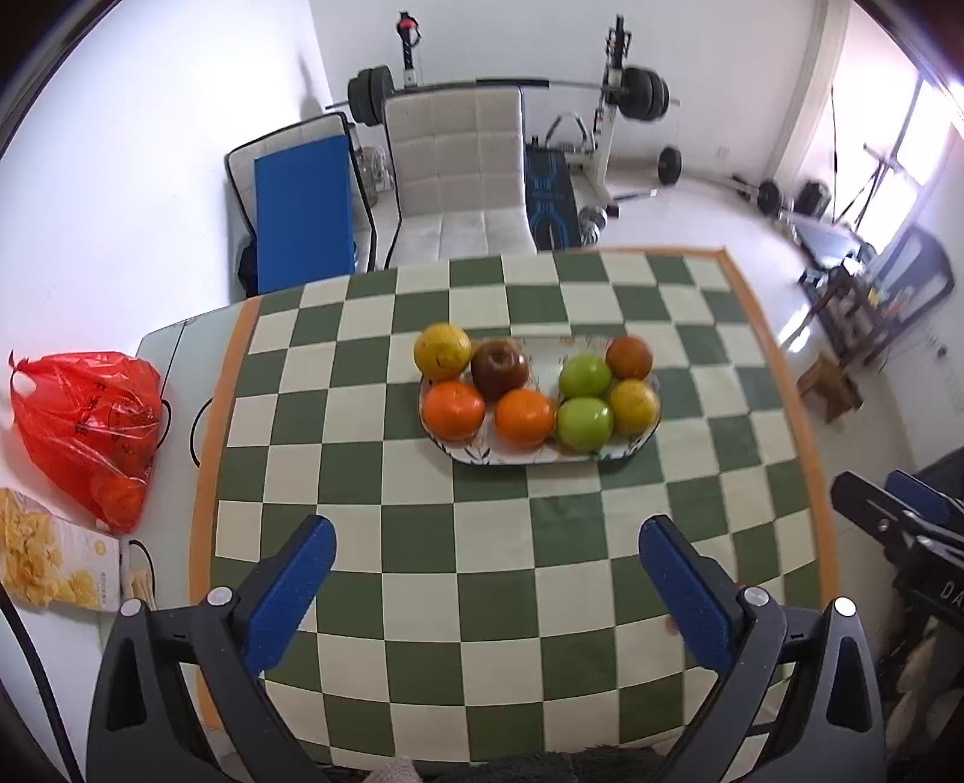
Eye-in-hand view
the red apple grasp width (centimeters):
6
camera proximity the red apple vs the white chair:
red apple
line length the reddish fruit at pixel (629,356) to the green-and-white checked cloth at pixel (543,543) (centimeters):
22
